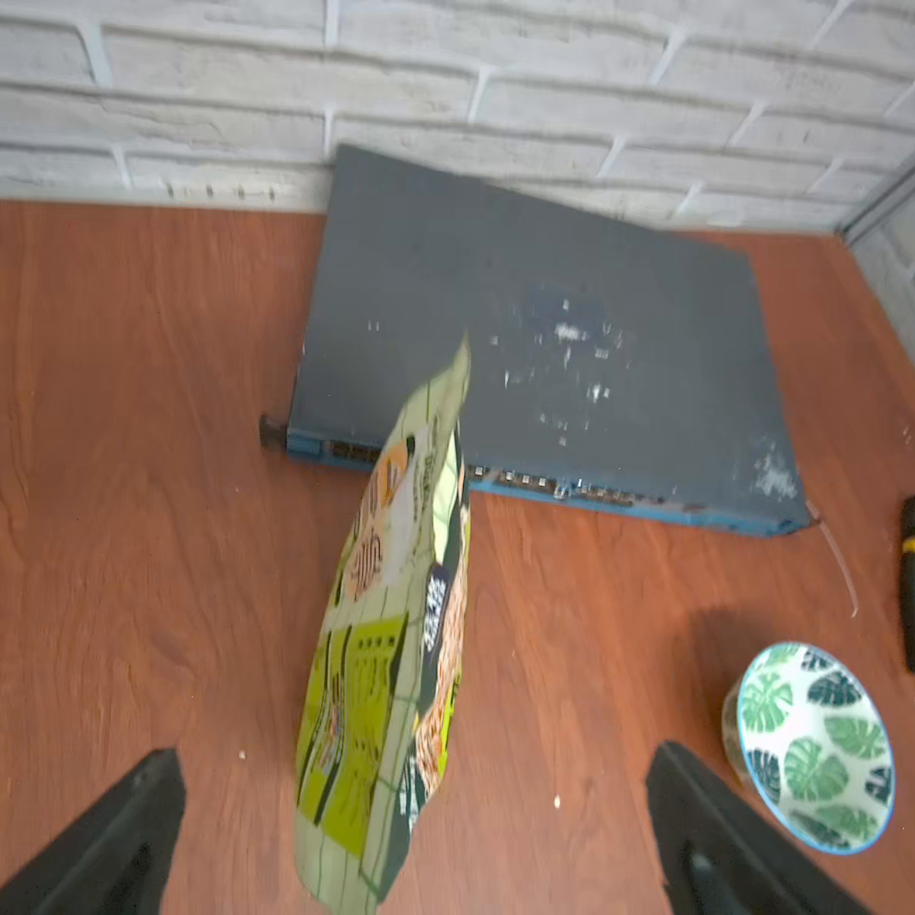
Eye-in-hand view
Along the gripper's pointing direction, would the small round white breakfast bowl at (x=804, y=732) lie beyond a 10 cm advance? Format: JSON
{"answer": true}
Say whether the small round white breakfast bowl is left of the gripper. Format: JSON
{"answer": false}
